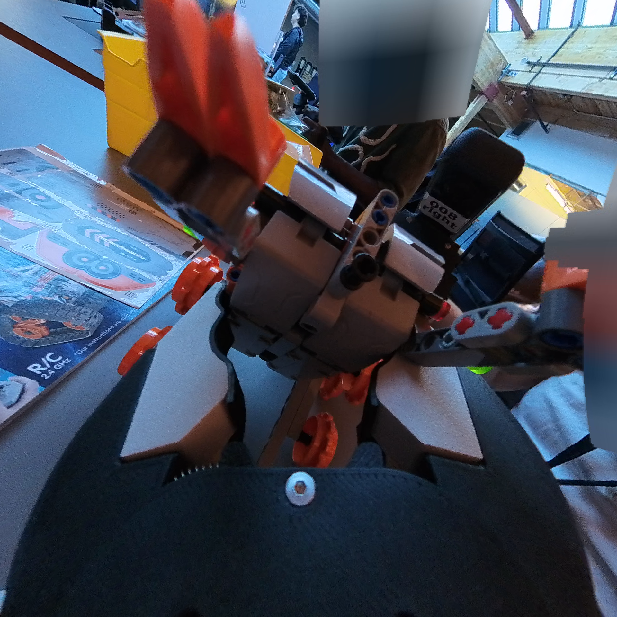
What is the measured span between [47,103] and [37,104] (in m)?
0.01

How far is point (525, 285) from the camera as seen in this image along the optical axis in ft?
4.37

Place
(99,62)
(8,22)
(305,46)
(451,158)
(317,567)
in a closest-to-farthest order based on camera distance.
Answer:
(317,567)
(451,158)
(8,22)
(99,62)
(305,46)

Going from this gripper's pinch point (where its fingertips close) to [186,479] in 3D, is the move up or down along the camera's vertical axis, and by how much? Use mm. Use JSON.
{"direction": "down", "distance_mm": 48}

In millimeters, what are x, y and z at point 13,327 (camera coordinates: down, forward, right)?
(10, 137, -156)

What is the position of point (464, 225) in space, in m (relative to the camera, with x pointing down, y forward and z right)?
(-0.066, 0.206, 0.124)

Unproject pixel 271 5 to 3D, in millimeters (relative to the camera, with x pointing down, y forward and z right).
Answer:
(-2965, 2536, -367)

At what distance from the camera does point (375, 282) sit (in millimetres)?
87

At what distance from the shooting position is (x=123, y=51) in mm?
282

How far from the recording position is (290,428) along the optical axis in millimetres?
147

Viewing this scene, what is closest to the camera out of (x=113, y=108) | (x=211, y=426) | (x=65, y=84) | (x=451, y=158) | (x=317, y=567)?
(x=317, y=567)

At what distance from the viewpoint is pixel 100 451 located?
0.198ft

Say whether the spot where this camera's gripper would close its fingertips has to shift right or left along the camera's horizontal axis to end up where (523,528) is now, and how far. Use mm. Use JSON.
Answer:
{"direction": "right", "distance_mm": 40}

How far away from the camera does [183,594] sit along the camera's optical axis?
39mm

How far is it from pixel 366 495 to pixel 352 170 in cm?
94.6

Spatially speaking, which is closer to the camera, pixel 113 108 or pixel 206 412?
pixel 206 412

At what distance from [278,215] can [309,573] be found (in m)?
0.08

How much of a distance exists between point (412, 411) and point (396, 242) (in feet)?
0.18

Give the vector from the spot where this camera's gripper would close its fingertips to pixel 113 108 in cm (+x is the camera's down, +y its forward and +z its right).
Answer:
(-20.0, 12.4, -20.8)

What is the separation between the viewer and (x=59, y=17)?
0.54 metres

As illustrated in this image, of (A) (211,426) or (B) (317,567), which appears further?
(A) (211,426)

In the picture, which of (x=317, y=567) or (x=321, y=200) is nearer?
(x=317, y=567)

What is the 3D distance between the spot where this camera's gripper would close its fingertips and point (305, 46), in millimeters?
6158

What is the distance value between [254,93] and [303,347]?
0.09m

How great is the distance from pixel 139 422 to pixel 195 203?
0.06 metres

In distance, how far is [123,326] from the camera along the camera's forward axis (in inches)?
6.67

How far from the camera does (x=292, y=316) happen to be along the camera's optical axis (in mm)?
95
